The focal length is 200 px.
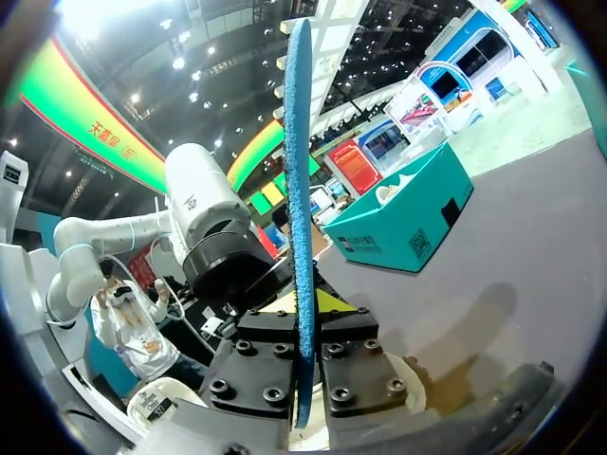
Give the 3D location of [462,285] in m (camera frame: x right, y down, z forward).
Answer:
(0.212, 0.093, 0.203)

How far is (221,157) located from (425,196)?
829.3cm

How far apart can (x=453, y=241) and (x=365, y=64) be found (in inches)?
378.50

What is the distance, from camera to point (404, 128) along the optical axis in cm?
629.6

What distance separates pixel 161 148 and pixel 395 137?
8893mm

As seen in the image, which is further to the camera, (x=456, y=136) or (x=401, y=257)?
(x=456, y=136)

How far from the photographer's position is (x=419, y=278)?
0.300m

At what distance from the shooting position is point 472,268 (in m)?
0.209

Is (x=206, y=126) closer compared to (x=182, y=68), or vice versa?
(x=182, y=68)

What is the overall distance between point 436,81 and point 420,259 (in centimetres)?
675.8

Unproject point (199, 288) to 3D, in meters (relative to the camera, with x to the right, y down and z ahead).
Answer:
(-0.088, 0.058, 0.140)

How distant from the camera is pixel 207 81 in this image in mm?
4340

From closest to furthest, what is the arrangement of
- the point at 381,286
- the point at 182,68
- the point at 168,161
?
1. the point at 168,161
2. the point at 381,286
3. the point at 182,68

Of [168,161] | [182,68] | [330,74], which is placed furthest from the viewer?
[330,74]

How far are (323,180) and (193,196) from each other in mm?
8107

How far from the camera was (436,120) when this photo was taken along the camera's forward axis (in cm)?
478.9

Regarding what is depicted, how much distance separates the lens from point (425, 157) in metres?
0.474

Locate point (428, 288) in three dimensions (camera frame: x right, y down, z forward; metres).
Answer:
(0.188, 0.111, 0.259)

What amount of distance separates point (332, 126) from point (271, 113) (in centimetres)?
274.4

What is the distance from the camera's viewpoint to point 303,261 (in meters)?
0.073

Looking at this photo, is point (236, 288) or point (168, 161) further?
point (168, 161)

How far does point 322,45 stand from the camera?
4.906 m

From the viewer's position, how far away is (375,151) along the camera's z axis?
7618 millimetres
